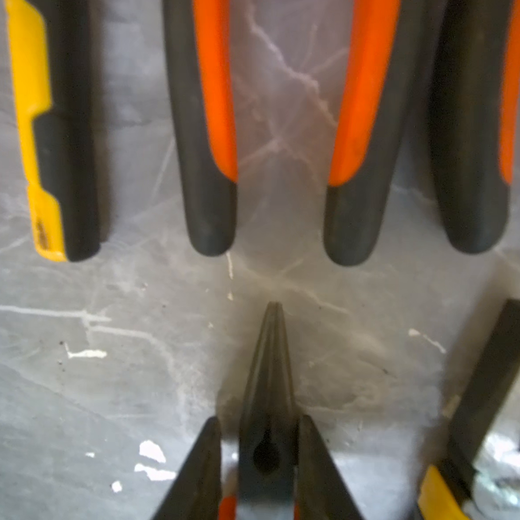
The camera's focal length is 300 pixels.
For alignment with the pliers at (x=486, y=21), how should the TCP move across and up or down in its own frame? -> right: 4.3cm; up: 10.1cm
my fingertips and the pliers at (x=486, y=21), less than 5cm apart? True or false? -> false
